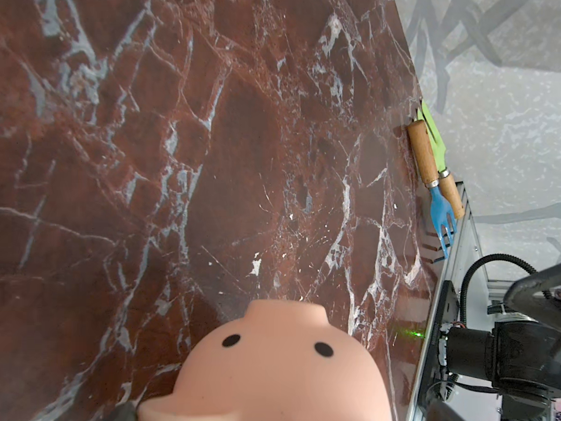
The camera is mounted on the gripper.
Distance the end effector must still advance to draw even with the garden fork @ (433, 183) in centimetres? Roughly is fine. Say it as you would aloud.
thirty-seven centimetres
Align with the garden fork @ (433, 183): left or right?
right
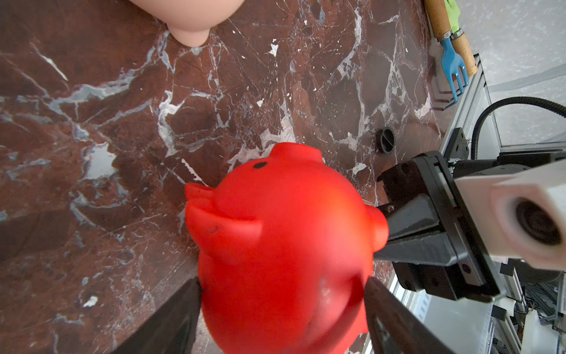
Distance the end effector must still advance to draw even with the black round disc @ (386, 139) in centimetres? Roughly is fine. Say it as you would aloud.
twenty centimetres
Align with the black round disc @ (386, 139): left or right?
right
